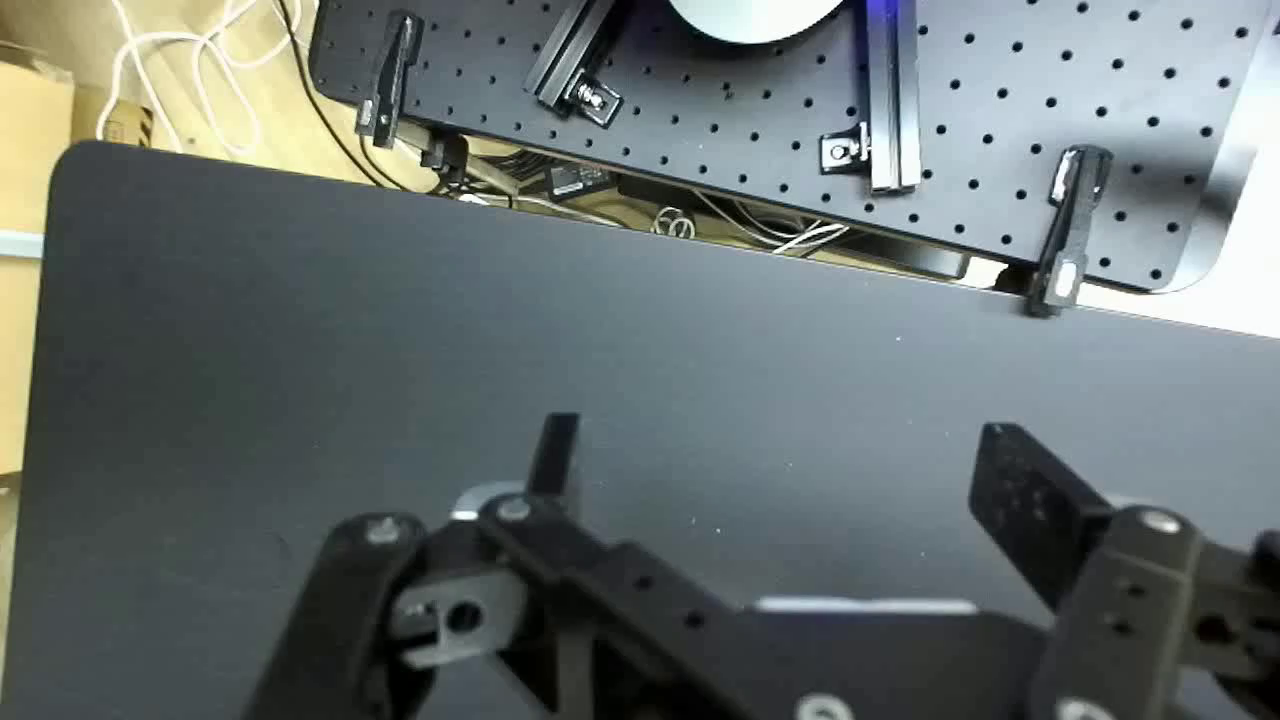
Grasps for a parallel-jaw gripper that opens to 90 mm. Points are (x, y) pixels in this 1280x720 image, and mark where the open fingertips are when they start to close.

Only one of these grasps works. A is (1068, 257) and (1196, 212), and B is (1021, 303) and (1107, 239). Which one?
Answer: B

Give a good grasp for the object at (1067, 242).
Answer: [[1033, 223], [1104, 233]]

